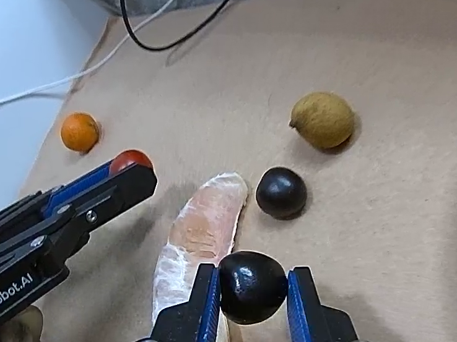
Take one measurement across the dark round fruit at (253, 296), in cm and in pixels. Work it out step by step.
Physical span ≈ 2.4 cm
Edge pixels: (251, 251), (255, 323)
Span in the image = √((255 - 251)² + (323 - 251)²) = 72 px
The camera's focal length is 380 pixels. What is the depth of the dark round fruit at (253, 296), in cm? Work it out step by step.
Depth = focal length · physical span / span in the image = 380 · 2.4 / 72 = 12.7 cm
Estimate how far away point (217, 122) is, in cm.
24.4
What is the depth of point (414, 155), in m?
0.158
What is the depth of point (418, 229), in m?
0.144
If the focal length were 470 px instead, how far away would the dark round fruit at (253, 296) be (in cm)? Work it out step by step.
Depth = focal length · physical span / span in the image = 470 · 2.4 / 72 = 15.7 cm
